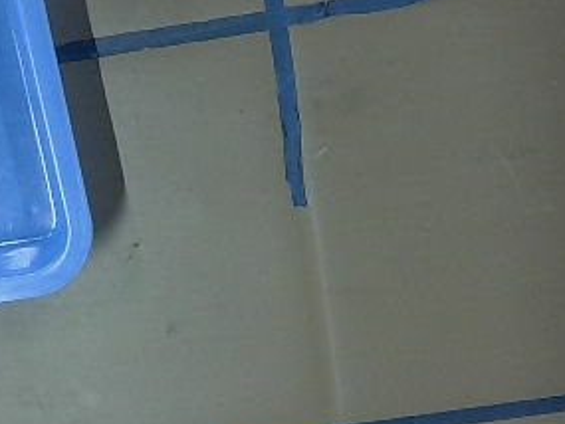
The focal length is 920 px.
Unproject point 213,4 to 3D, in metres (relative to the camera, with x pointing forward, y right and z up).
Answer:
(0.463, -0.035, 0.106)

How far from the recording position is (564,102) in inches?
18.96

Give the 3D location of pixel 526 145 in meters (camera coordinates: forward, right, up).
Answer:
(0.487, 0.128, 0.035)

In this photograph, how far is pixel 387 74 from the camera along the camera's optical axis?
0.47 meters

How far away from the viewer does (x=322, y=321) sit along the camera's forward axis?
0.51 metres

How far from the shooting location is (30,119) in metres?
0.47

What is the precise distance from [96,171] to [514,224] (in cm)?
22.5

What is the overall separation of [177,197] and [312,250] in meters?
0.08

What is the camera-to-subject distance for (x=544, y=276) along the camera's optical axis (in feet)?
1.67

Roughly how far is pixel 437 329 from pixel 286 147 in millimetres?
132

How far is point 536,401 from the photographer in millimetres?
528

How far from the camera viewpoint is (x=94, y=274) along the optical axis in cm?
49.9

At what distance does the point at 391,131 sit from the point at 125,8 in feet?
0.50

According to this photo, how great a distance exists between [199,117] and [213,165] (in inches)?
1.04

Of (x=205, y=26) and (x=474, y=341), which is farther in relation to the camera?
(x=474, y=341)

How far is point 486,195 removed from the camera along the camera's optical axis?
0.49 m

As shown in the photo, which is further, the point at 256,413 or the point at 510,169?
the point at 256,413

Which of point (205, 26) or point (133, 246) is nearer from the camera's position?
point (205, 26)

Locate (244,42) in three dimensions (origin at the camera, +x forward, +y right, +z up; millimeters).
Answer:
(468, -19, 87)

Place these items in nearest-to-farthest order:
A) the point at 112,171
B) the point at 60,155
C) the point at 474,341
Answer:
the point at 60,155, the point at 112,171, the point at 474,341

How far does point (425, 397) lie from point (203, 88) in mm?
213

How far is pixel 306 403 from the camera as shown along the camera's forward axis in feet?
1.72

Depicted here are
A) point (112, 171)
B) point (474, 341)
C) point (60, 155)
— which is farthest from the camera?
point (474, 341)
